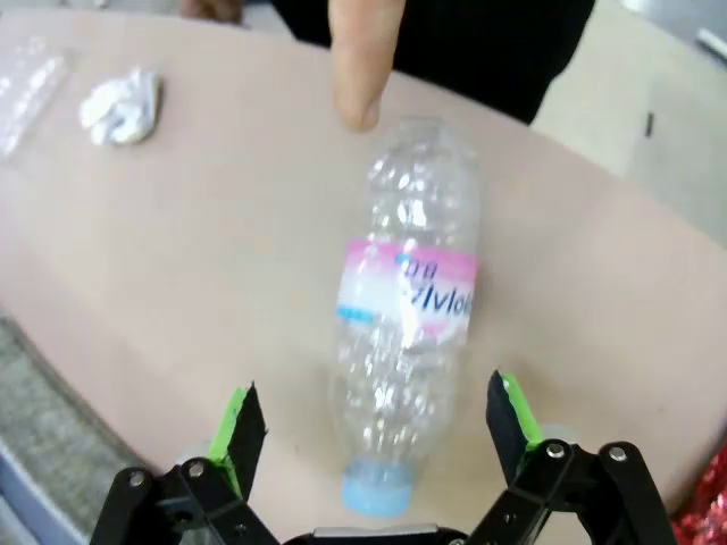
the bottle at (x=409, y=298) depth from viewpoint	0.15 m.
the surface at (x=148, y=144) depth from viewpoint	0.25 m.
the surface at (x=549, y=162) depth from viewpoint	0.19 m.
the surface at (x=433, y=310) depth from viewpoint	0.15 m.
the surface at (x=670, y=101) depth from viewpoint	0.99 m.
